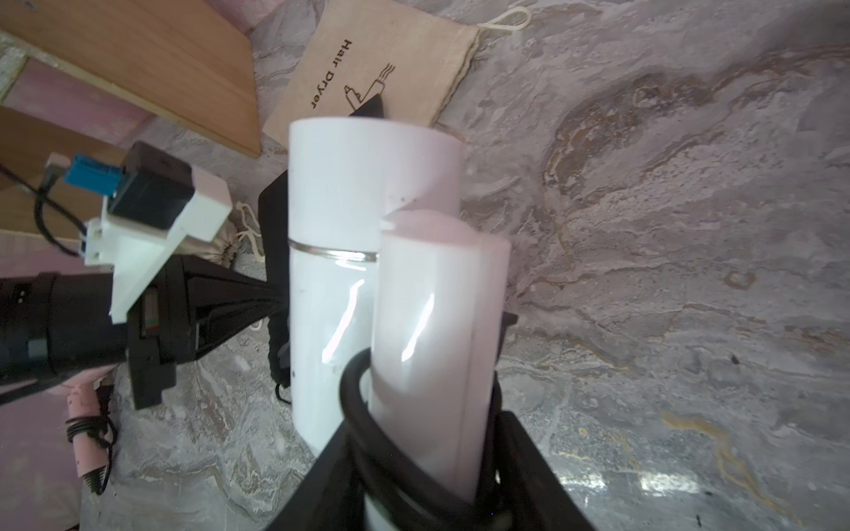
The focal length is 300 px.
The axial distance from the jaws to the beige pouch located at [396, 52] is 34 cm.
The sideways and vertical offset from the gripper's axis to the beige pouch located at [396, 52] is 4 cm left and 13 cm up.
